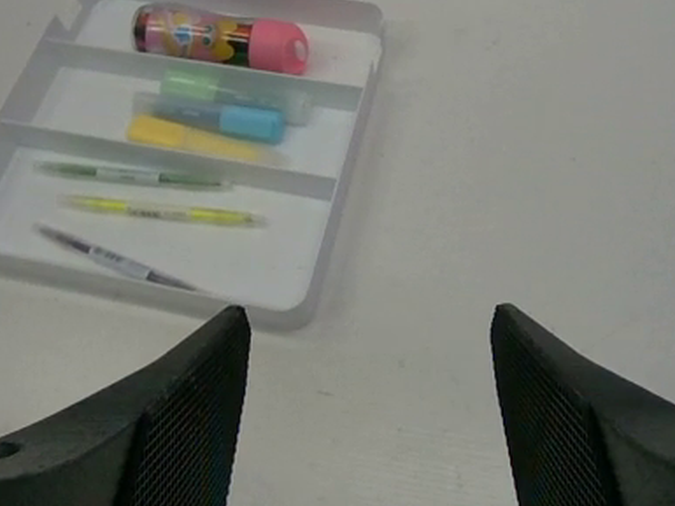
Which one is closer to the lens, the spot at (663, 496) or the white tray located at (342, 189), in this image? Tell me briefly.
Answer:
That would be the spot at (663, 496).
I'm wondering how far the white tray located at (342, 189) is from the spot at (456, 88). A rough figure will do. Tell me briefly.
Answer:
It comes to 13cm.
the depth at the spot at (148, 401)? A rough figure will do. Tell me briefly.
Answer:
Depth: 10cm.
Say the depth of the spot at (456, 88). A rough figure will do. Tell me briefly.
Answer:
The spot at (456, 88) sits about 54cm away.
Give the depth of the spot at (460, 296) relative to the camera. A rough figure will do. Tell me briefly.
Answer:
46cm, roughly.
